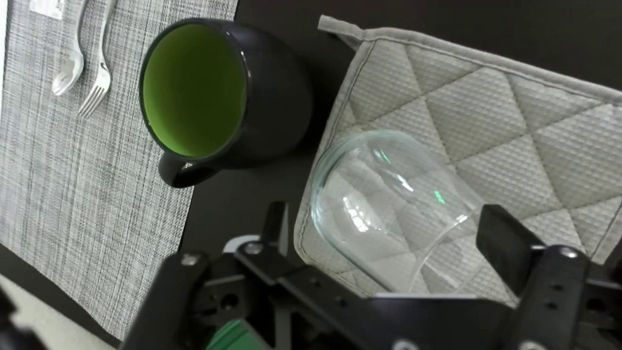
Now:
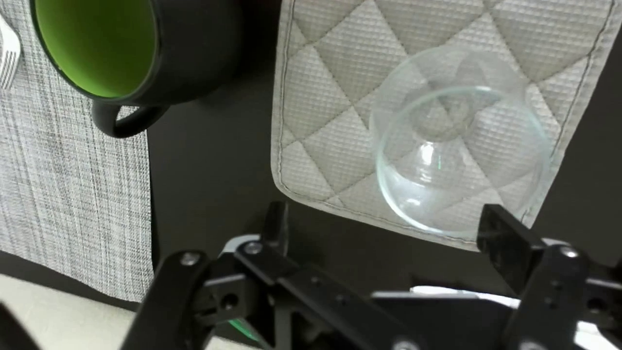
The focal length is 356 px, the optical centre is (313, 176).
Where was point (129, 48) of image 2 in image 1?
[208, 112]
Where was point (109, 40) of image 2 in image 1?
[194, 103]
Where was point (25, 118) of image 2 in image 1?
[91, 145]
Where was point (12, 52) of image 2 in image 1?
[101, 88]
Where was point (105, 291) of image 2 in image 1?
[105, 327]
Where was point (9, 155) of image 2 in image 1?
[64, 173]
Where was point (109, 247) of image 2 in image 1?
[124, 282]
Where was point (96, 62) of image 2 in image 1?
[179, 121]
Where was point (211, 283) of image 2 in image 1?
on the gripper
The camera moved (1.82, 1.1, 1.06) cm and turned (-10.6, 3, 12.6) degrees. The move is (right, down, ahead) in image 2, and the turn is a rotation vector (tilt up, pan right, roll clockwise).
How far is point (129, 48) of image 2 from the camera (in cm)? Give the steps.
Same point in image 1: (208, 112)
Lens distortion: small
Corrected for the turn = (208, 112) rotated by (10.6, -3, -12.6) degrees = (162, 68)
Disparity in x = 162 - 129 = 33 px
Pixels from centre = 162 - 313 = -151 px
Depth = (focal length * move right - pixels from centre * move ahead) / disparity = (356 * 1.82 - (-151) * 1.06) / 33 = (647.92 - (-160.06)) / 33 = 807.98 / 33 = 24.5 cm
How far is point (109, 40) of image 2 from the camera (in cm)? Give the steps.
Same point in image 1: (194, 103)
Lens distortion: small
Corrected for the turn = (194, 103) rotated by (10.6, -3, -12.6) degrees = (145, 62)
Disparity in x = 145 - 109 = 36 px
Pixels from centre = 145 - 313 = -168 px
Depth = (focal length * move right - pixels from centre * move ahead) / disparity = (356 * 1.82 - (-168) * 1.06) / 36 = (647.92 - (-178.08)) / 36 = 826 / 36 = 22.9 cm
